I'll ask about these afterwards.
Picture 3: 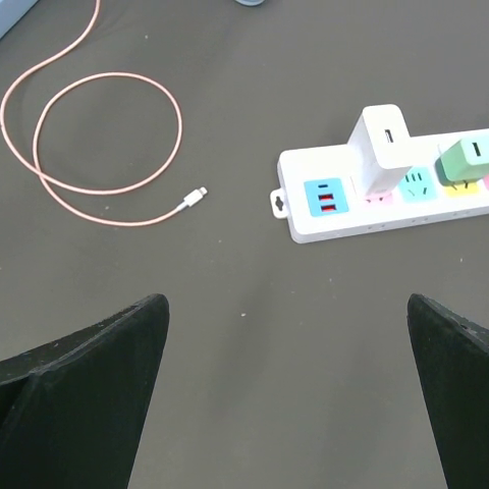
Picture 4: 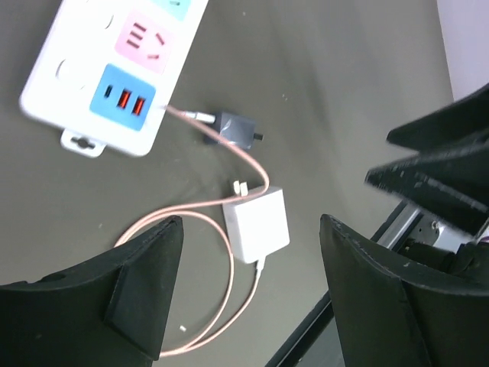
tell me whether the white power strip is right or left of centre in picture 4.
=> left
